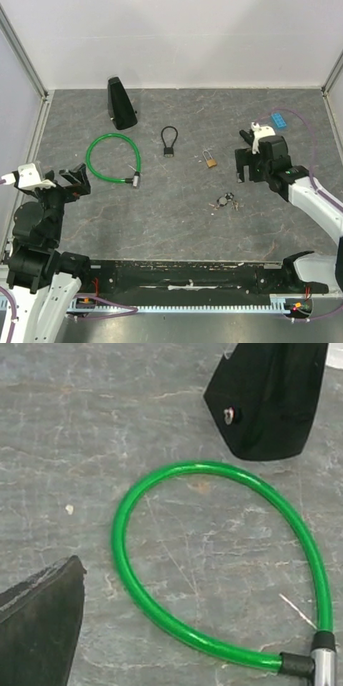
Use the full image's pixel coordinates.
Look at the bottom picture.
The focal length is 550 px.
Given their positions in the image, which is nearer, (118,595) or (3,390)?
(118,595)

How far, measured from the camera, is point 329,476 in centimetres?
57.5

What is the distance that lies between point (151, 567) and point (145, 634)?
2.42 inches

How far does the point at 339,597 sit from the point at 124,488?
0.731 feet

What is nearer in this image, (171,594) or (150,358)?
(171,594)

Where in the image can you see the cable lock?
[120,536]

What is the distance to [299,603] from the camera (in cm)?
47.2

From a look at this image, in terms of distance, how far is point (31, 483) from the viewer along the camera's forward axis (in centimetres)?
51.0

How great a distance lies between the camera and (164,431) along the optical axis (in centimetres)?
57.6

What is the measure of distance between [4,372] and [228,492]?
0.27m

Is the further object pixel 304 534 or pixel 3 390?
pixel 3 390

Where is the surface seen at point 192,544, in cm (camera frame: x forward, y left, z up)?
(49.5, -2.0, -2.7)

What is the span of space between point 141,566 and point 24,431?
0.18m

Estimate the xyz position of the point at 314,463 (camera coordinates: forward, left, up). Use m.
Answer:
(0.584, -0.158, 0.056)

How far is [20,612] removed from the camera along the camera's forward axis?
0.11m

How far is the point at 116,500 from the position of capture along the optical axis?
512 mm

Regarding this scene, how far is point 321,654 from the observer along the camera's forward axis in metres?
0.42

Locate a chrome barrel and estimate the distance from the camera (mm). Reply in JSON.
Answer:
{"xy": [321, 665], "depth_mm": 419}

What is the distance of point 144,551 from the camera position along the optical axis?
19.00 inches
